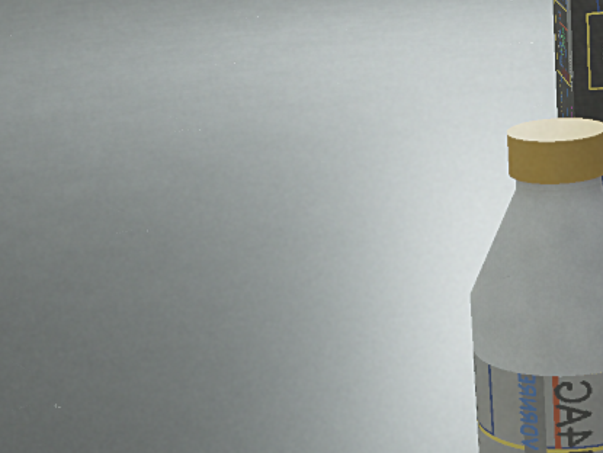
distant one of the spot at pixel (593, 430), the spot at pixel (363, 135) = the spot at pixel (363, 135)
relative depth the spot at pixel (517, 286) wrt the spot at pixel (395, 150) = -71.8 centimetres
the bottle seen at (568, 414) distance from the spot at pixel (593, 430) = 0.9 centimetres
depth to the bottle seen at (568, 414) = 47.8 centimetres
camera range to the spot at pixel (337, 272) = 92.3 centimetres
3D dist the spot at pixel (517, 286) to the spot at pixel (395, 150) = 72.2 centimetres
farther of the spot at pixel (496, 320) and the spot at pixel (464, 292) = the spot at pixel (464, 292)
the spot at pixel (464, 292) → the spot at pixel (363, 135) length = 39.8 centimetres
